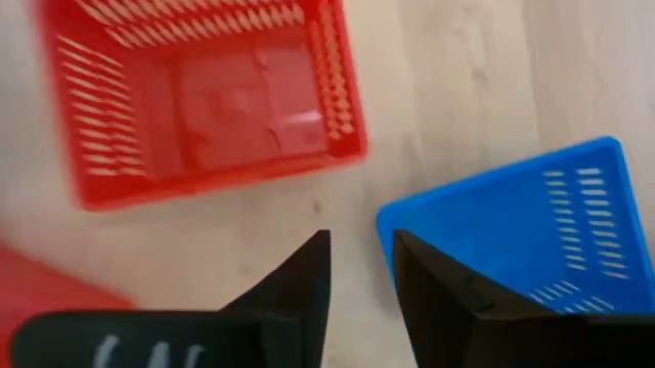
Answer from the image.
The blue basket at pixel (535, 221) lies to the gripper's right.
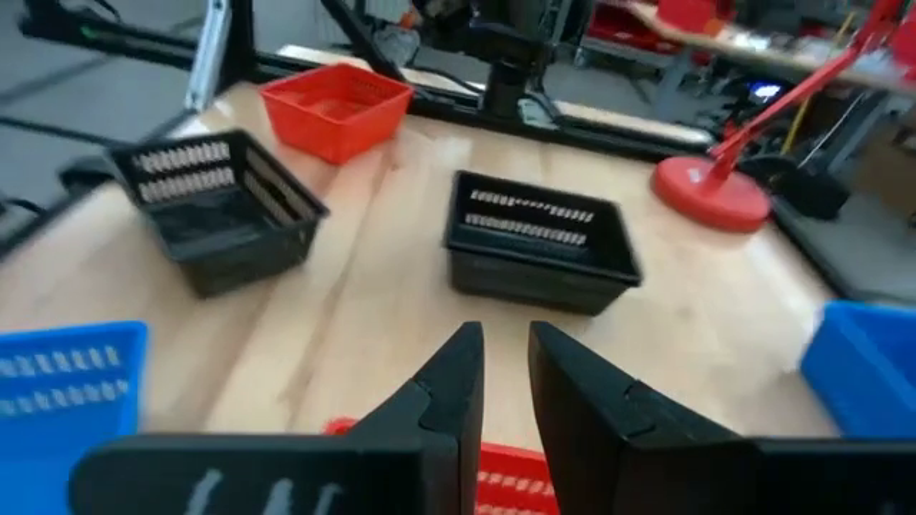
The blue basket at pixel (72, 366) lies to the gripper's left.
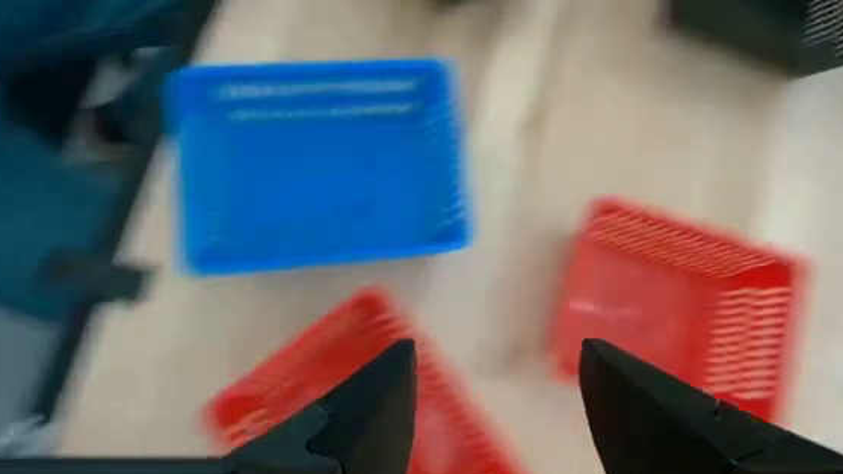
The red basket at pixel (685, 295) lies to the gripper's right.
